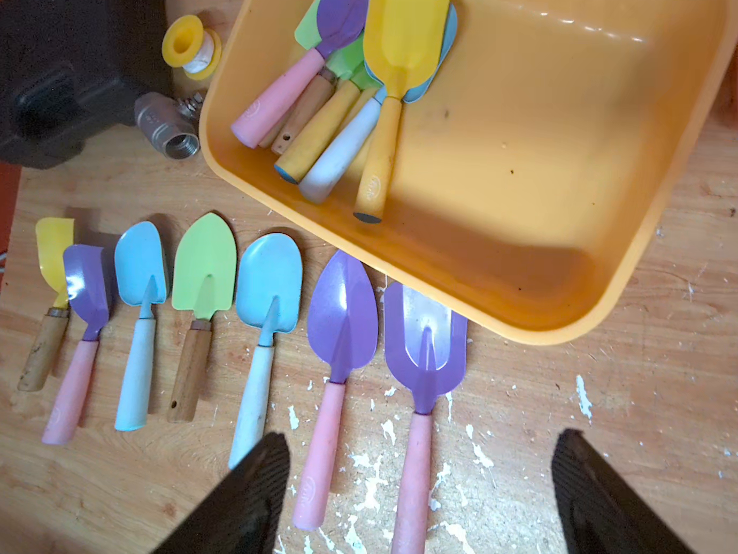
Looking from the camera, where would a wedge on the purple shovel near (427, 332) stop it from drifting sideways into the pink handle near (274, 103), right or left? Left.
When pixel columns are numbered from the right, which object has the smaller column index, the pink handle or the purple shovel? The purple shovel.
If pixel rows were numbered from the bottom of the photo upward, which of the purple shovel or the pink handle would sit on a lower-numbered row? The purple shovel.
